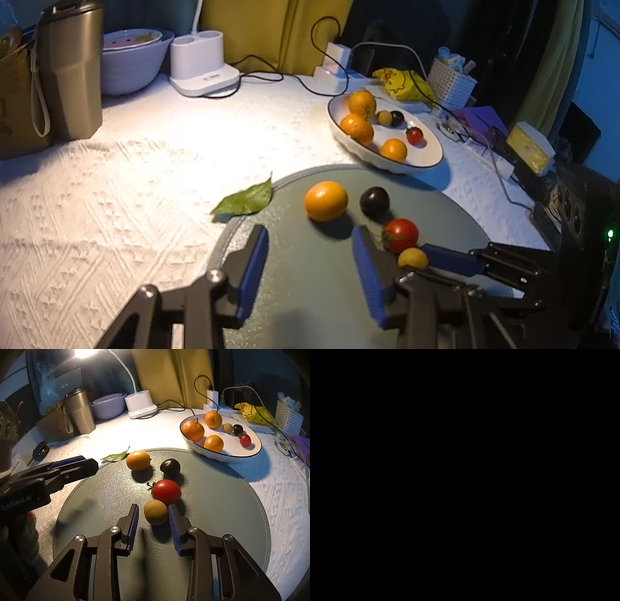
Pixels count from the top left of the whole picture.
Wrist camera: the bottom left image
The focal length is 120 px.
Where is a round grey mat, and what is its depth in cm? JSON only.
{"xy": [223, 508], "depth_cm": 12.6}
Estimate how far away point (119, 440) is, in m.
0.27
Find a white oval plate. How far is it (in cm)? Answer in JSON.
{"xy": [253, 450], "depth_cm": 16.8}
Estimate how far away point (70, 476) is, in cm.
9.3
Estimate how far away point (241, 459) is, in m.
0.14
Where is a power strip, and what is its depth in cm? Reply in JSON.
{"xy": [208, 407], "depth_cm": 31.6}
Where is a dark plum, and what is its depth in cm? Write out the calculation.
Position in the image: (170, 468)
Opposite edges: (166, 459), (175, 478)
Apparent span = √((175 − 166)² + (478 − 459)²) = 21 px
Real span ≈ 2.8 cm
Depth = focal length × real span ÷ apparent span = 120 × 2.8 ÷ 21 = 16.0 cm
